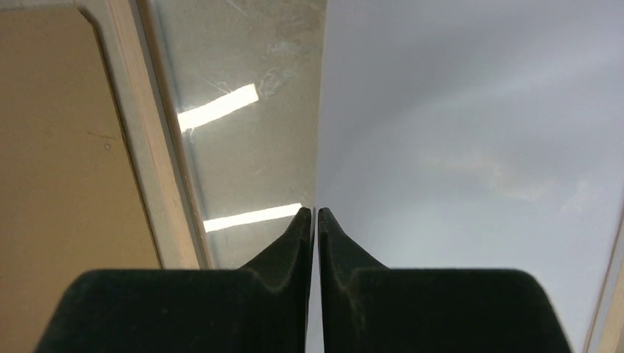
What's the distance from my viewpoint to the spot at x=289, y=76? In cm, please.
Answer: 20.8 cm
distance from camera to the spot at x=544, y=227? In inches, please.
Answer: 9.4 in
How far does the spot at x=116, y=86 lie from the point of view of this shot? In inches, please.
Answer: 8.5 in
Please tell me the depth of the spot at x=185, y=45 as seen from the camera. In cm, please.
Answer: 20.4 cm
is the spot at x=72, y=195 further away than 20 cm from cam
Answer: Yes
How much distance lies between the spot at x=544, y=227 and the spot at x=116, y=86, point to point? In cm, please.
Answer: 32.4 cm
